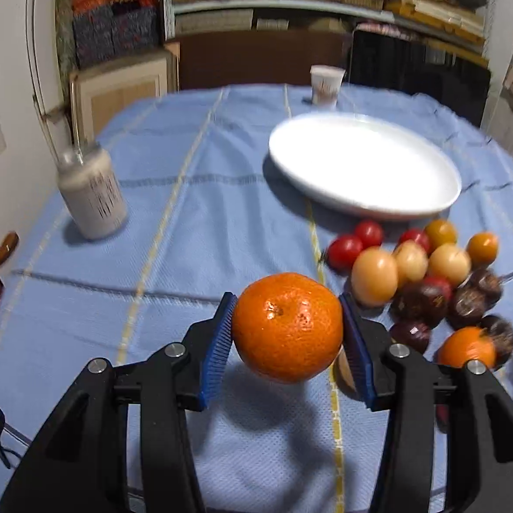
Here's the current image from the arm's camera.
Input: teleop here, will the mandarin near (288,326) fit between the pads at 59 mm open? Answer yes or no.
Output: yes
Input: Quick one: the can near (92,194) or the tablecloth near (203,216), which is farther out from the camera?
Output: the tablecloth
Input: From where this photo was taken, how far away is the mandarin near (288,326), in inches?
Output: 3.5 in
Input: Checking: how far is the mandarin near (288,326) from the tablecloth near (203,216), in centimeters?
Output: 20.7 cm
